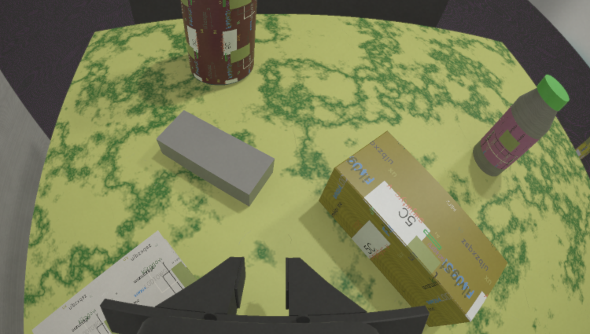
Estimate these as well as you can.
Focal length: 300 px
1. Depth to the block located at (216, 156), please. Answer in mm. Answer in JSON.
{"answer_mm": 213}
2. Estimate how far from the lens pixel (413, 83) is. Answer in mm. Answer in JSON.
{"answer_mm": 319}
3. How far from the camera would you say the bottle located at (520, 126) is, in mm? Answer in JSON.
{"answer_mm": 210}
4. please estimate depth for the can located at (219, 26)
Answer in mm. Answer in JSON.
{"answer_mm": 215}
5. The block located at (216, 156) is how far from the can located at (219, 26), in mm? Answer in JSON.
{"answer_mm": 105}
